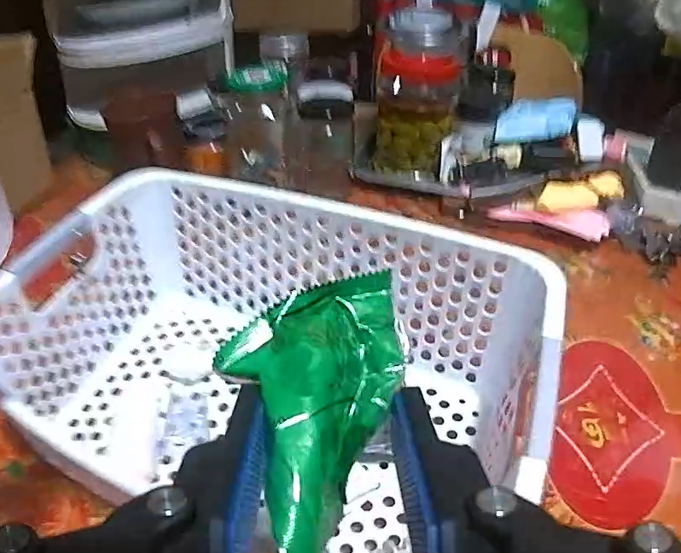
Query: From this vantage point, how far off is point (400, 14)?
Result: 54.9 cm.
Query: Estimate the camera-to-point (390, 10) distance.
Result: 92.9 cm.
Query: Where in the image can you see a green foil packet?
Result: (327, 370)
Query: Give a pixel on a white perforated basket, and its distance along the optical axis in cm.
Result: (540, 353), 22.9 cm
